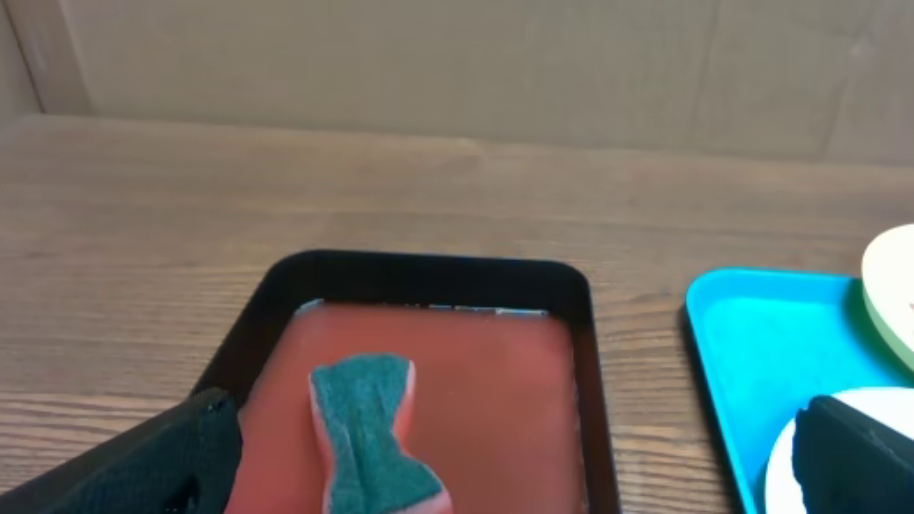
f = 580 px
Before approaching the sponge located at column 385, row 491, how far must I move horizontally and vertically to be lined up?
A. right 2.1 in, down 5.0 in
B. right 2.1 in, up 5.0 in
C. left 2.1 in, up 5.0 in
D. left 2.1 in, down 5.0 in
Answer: D.
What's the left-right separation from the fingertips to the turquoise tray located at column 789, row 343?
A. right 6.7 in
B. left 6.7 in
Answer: A.
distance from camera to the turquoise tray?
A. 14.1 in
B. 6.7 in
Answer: A.
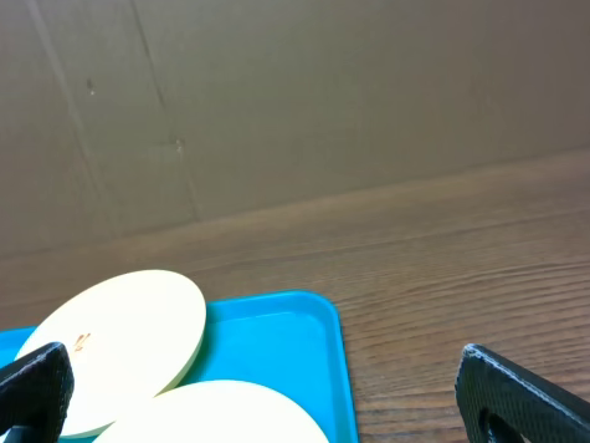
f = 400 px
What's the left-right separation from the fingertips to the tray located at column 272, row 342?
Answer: Right 0.3 in.
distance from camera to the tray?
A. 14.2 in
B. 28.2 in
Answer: A.
